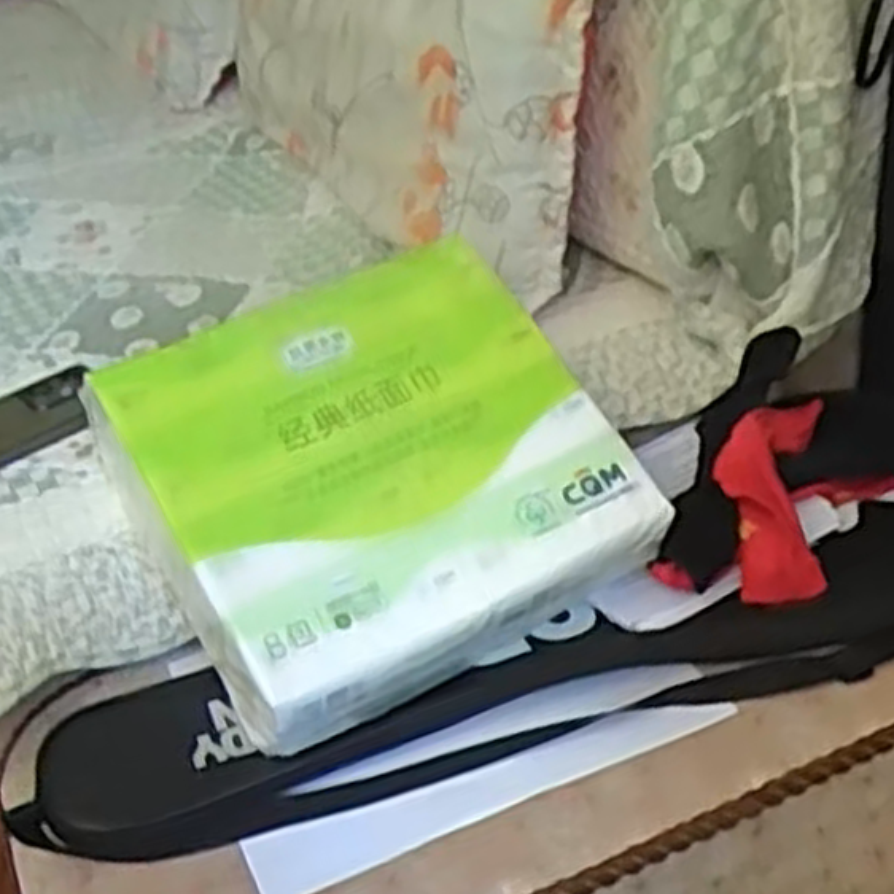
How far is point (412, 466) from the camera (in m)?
0.696
